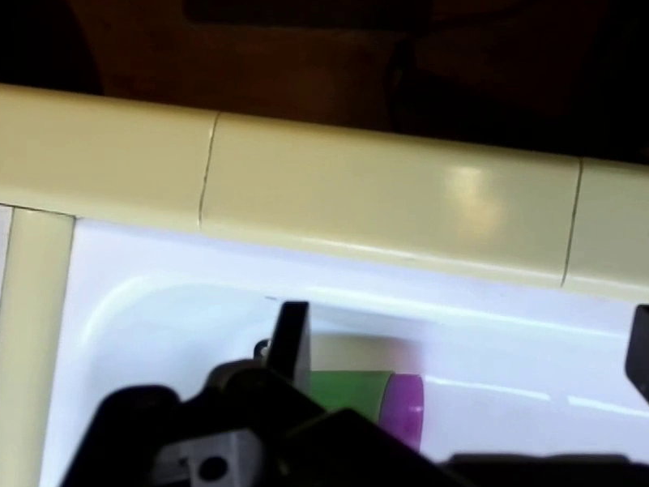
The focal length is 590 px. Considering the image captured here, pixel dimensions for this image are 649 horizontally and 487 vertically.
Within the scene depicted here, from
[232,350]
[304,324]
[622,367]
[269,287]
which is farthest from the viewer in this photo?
[232,350]

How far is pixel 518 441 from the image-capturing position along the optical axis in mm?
404

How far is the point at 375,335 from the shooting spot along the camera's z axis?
1.395ft

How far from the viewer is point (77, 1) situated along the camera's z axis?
4.490ft

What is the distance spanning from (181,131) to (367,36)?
105.7 centimetres

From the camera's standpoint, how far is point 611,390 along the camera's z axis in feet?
1.291

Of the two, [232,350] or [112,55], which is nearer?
[232,350]

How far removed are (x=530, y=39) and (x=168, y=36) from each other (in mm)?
765

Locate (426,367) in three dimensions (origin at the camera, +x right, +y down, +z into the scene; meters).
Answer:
(0.073, 0.088, 0.418)

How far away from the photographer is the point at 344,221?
0.255 metres

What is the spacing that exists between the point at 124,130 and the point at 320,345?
0.219 m

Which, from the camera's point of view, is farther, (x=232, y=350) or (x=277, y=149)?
(x=232, y=350)

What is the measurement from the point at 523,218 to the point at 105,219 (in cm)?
19.0

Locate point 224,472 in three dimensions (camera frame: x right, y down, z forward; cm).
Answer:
(-1.9, 4.5, 11.5)

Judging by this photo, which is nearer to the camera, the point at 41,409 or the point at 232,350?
the point at 41,409

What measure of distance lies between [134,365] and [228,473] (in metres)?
0.257

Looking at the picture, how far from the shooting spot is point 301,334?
0.137 meters

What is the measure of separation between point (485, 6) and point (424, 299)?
110.0cm

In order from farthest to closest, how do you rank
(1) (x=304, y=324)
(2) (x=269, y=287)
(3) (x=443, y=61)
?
(3) (x=443, y=61)
(2) (x=269, y=287)
(1) (x=304, y=324)

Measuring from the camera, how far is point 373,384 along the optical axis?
0.378 metres

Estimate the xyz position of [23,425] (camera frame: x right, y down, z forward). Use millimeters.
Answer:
(-149, 90, 301)

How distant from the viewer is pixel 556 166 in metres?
0.242

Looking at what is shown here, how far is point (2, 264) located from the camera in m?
0.293
